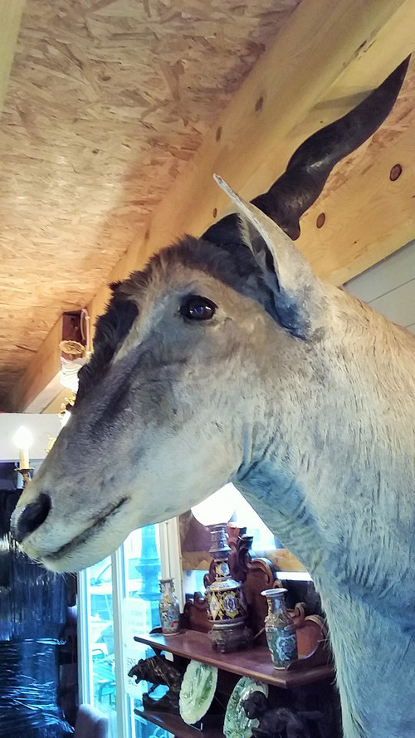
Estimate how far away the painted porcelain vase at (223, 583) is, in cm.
151.9
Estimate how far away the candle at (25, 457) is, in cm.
215.2
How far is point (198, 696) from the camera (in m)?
1.620
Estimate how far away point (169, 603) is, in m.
1.912
